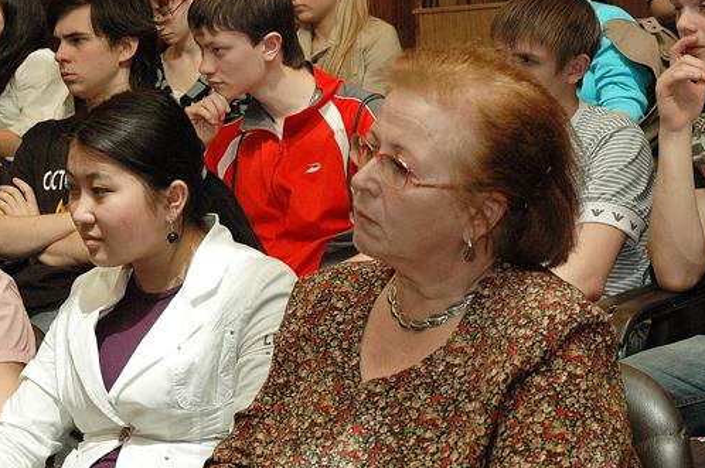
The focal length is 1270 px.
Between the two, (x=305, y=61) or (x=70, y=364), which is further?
(x=305, y=61)

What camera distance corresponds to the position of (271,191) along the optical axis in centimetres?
311

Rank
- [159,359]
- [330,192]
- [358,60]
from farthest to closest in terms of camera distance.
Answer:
1. [358,60]
2. [330,192]
3. [159,359]

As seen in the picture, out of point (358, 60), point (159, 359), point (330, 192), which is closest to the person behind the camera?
point (159, 359)

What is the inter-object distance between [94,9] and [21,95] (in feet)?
2.68

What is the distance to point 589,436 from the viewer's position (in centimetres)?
141

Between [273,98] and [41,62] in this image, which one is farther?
[41,62]

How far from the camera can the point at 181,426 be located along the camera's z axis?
6.73 ft

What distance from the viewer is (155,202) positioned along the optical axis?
7.01ft

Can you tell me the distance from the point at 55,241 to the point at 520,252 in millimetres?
1792

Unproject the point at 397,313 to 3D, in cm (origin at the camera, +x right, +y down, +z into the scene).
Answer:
(6, 10, 161)

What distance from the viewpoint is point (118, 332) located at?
214 centimetres

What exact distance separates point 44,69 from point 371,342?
114 inches

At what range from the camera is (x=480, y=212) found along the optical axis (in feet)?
5.19

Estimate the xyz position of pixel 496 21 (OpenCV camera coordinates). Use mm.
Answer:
(330, -487, 2924)

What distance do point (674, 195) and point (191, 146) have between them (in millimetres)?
937

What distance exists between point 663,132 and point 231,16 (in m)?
1.16

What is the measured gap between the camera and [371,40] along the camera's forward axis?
4205mm

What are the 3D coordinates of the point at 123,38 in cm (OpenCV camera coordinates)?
(-64, -55, 358)

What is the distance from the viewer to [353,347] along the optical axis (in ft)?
5.31

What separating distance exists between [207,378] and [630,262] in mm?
1215

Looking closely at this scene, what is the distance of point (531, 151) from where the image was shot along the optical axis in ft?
5.15

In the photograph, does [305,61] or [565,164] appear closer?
[565,164]
